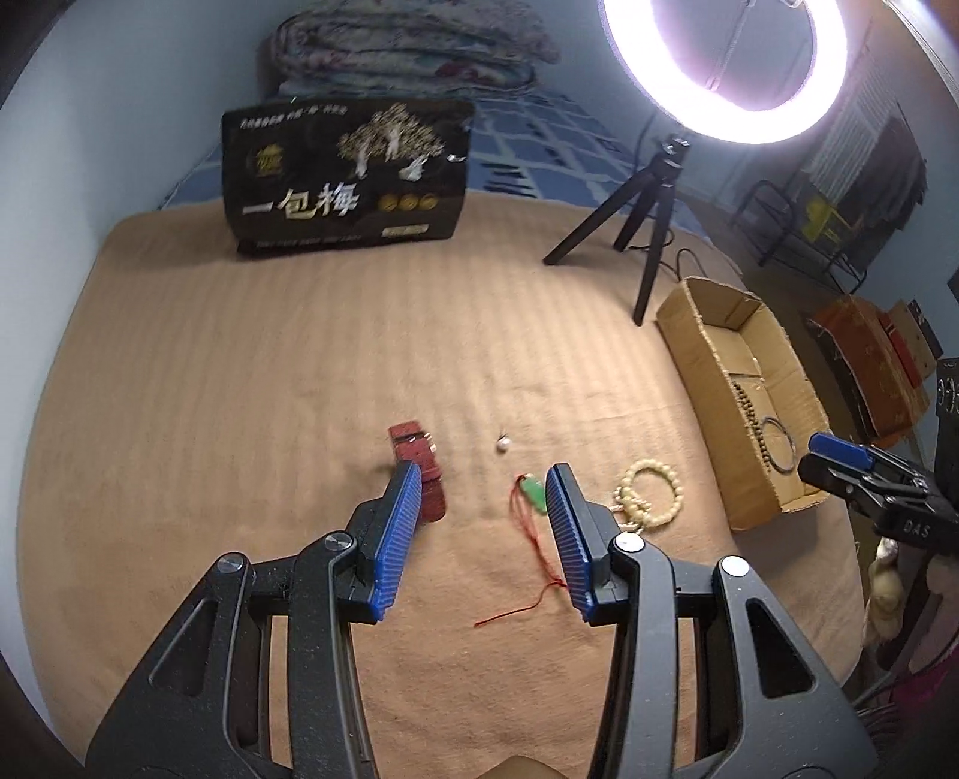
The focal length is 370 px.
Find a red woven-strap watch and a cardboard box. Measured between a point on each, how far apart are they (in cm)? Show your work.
Red woven-strap watch: at (411, 442), depth ~ 19.6 cm
Cardboard box: at (724, 336), depth ~ 39.4 cm
Difference in the image plane ~ 35.8 cm
Depth difference = 39.4 - 19.6 = 19.8 cm
Total distance = sqrt(difference in the image plane**2 + depth difference**2) = sqrt(35.8**2 + 19.8**2) = 40.9 cm
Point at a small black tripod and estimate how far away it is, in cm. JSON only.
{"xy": [654, 182], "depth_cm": 29.8}
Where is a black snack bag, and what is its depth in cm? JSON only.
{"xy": [314, 174], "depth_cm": 27.2}
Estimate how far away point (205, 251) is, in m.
0.298
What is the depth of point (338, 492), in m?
0.218
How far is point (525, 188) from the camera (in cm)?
51.3
